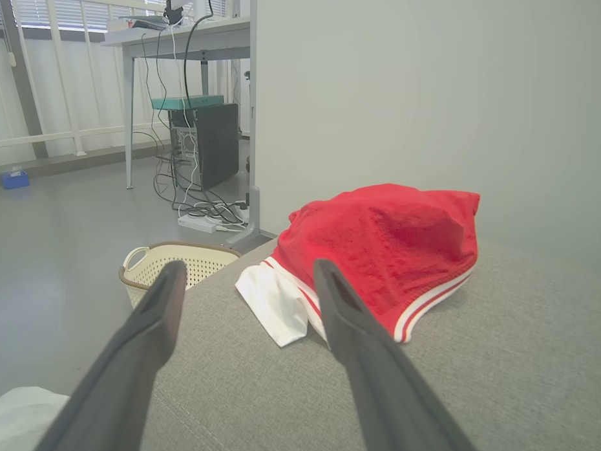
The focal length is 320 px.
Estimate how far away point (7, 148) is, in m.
1.62
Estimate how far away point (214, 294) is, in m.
0.36
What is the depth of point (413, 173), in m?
0.74
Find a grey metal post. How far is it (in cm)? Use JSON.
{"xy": [21, 72], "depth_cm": 151.7}
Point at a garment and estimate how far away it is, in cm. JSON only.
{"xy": [394, 231], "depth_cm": 29.0}
